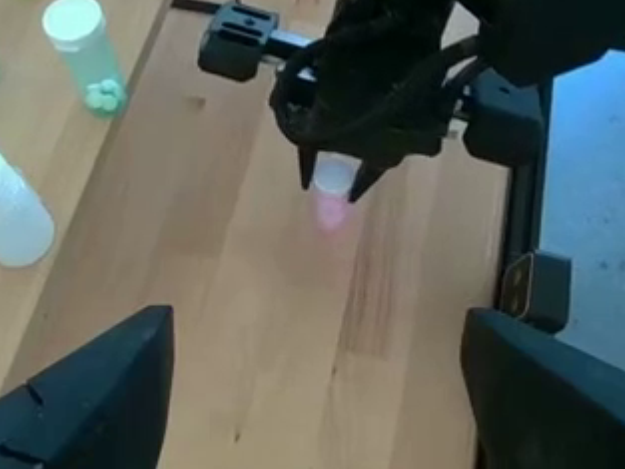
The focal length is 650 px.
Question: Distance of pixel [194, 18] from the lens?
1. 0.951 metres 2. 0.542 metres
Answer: 2. 0.542 metres

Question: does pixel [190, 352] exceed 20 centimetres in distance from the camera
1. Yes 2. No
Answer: 1. Yes

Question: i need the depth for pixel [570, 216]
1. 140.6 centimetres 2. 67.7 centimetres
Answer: 1. 140.6 centimetres

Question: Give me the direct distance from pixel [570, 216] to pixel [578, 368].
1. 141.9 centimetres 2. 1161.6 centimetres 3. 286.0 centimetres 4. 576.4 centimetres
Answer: 1. 141.9 centimetres

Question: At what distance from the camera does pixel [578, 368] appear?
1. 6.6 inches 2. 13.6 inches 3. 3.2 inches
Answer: 3. 3.2 inches

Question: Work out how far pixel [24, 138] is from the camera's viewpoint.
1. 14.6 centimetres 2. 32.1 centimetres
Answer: 2. 32.1 centimetres

